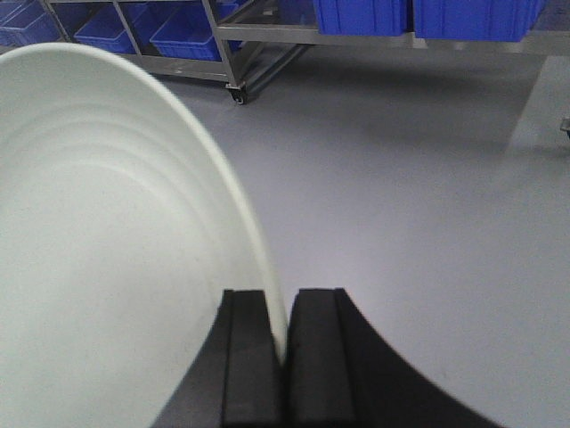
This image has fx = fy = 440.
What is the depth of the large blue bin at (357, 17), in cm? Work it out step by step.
Actual span ≈ 31.3 cm
Edges: (317, 17), (407, 17)
Span in pixels = 407 - 317 = 90 px
Depth = focal length * actual span / span in pixels = 440 * 31.3 / 90 = 153.0 cm
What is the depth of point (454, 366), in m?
1.028
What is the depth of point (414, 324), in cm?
112.4
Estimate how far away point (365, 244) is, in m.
1.348
